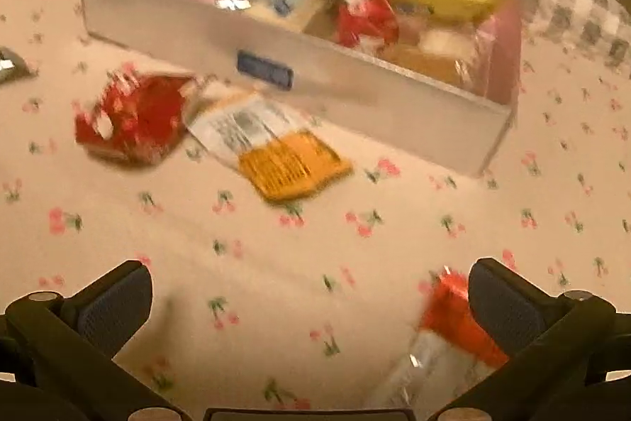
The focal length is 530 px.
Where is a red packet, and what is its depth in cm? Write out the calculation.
Location: (138, 121)
Edge pixels: (129, 161), (143, 75)
Span in the image = √((143 - 129)² + (161 - 75)²) = 87 px
True span ≈ 3.9 cm
Depth = focal length · true span / span in the image = 530 · 3.9 / 87 = 23.8 cm
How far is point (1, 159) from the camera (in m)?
0.225
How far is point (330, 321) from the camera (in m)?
0.196
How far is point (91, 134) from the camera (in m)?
0.223
